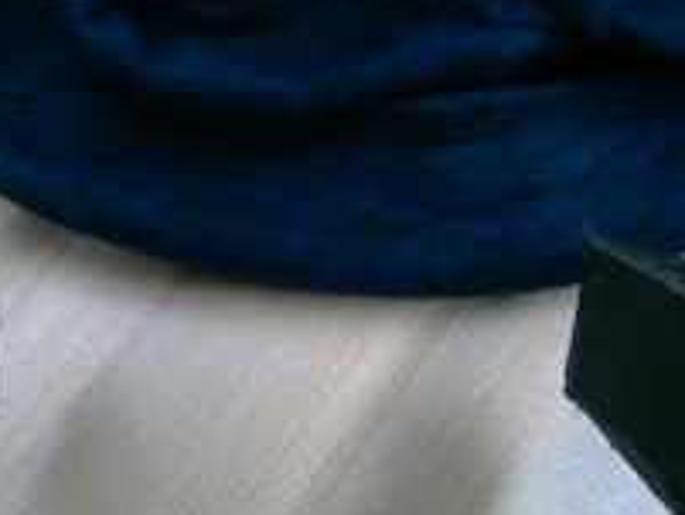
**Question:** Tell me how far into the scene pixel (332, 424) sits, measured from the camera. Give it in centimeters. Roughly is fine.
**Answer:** 12

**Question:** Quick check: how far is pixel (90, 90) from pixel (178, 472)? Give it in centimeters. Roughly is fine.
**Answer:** 7

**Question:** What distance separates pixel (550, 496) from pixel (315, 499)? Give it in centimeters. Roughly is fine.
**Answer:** 4

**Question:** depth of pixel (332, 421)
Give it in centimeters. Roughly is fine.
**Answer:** 12

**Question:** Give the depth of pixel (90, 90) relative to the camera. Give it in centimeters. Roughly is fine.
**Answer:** 12

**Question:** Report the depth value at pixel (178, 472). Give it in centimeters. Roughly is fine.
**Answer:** 12

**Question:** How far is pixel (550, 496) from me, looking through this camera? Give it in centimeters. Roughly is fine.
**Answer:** 12

